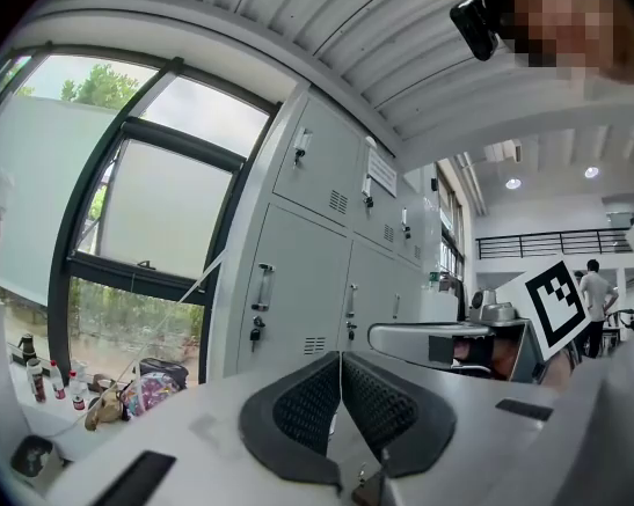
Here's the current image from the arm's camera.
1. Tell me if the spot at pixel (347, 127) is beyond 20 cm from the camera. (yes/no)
Yes.
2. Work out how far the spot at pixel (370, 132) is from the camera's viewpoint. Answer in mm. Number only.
1474
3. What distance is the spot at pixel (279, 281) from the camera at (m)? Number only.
0.417
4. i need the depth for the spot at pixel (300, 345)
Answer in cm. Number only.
42.6
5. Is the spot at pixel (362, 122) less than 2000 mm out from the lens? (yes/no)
Yes.
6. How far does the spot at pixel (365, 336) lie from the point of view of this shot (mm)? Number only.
563
